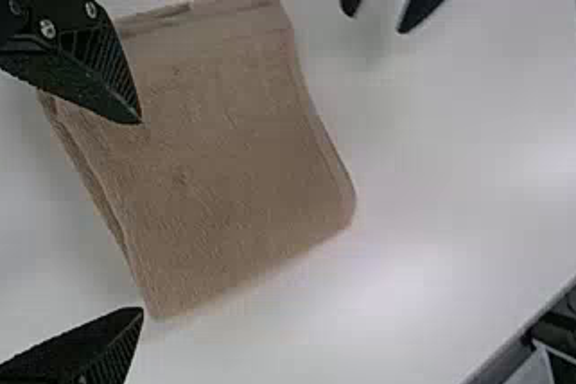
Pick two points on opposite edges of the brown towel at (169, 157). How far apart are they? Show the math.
Actual size ~ 17.4 cm
Edge pixels: (94, 197), (304, 88)
Size in the image = sqrt((304 - 94)**2 + (197 - 88)**2) = 237 px
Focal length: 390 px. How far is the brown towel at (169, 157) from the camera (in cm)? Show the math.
Distance = focal length * actual size / size in the image = 390 * 17.4 / 237 = 28.6 cm
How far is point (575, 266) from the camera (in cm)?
56.6
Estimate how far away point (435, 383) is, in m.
0.452
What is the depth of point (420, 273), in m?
0.423
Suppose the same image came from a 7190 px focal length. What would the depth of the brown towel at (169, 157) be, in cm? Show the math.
Distance = focal length * actual size / size in the image = 7190 * 17.4 / 237 = 527.9 cm
